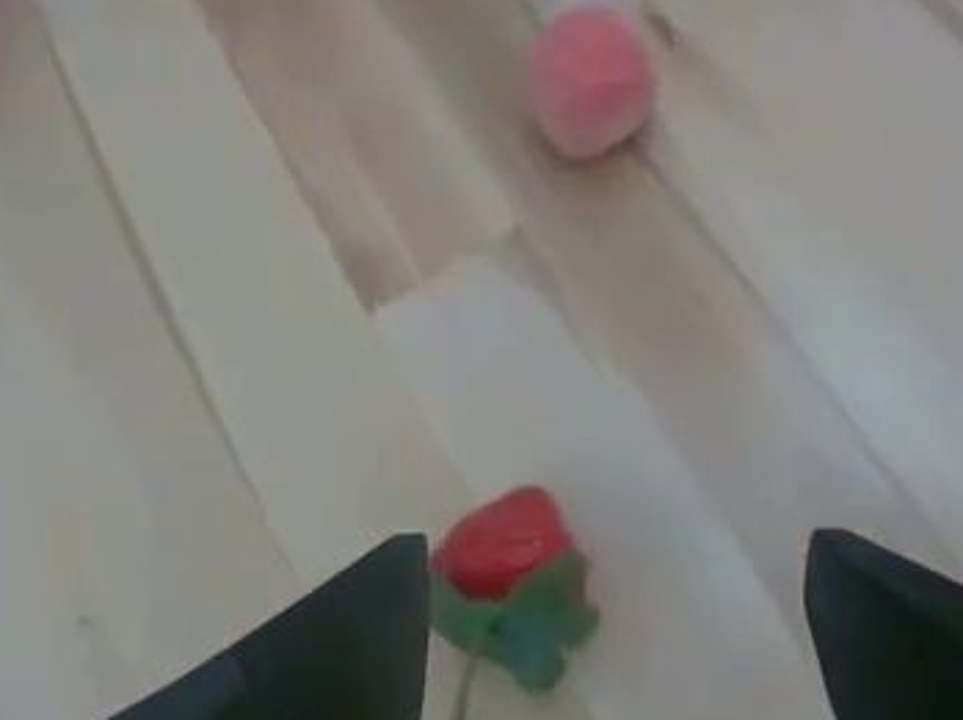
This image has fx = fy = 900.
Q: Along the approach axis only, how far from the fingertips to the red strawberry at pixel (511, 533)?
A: 2.1 inches
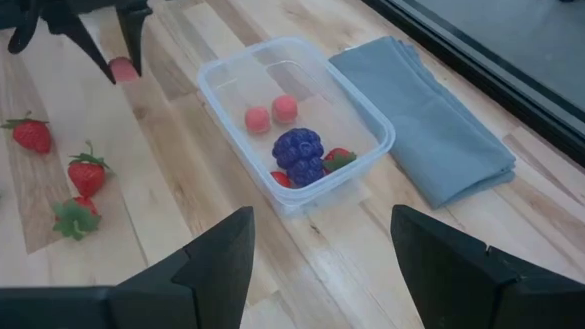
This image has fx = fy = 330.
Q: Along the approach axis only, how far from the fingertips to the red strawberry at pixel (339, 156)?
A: 8.2 inches
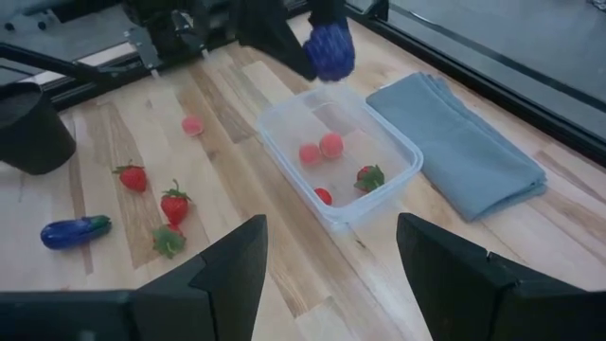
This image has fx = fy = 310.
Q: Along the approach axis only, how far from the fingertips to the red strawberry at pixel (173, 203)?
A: 9.5 inches
